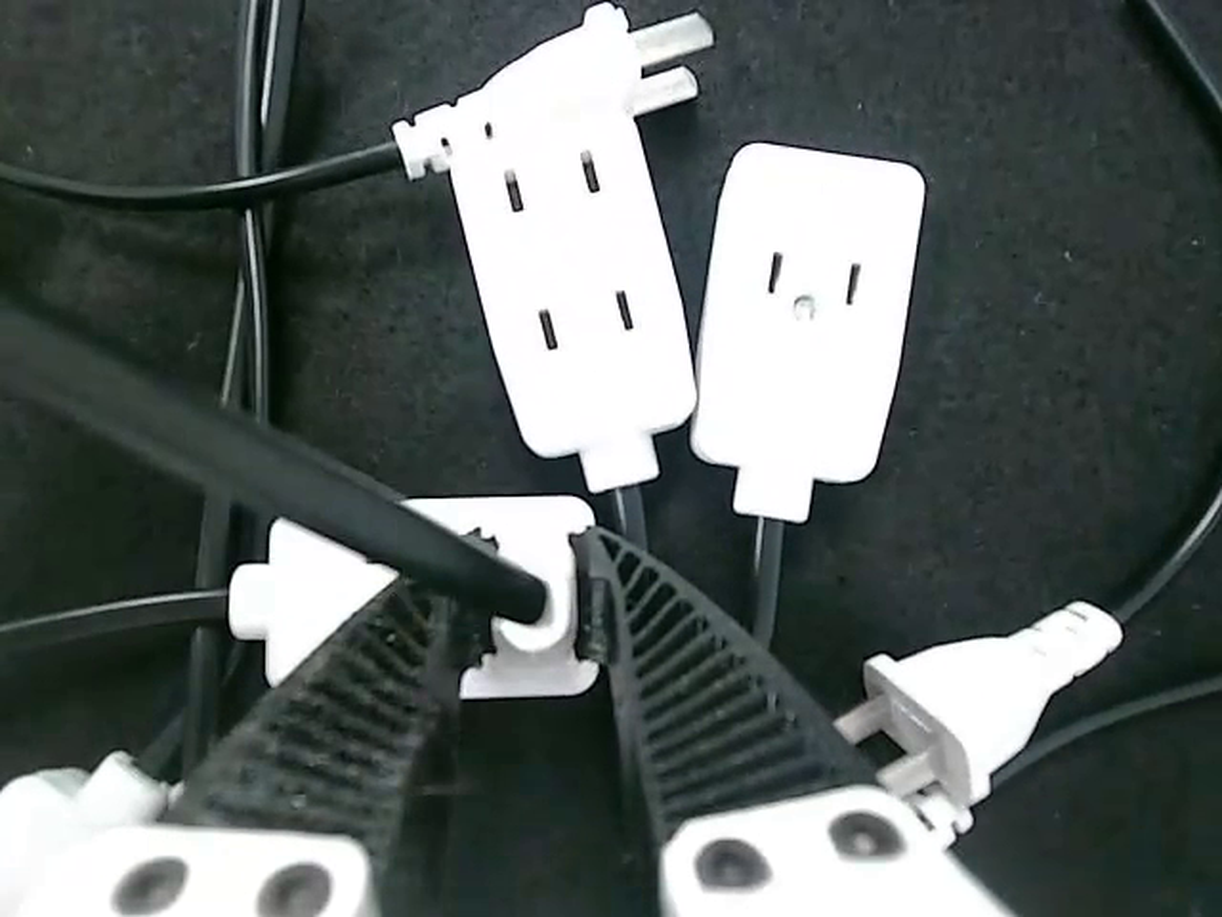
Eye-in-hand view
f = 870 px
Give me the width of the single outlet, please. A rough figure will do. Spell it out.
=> Three centimetres.
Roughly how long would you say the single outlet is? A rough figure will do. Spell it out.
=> Six centimetres.
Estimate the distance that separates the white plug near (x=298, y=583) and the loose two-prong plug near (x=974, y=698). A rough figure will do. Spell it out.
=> Ten centimetres.
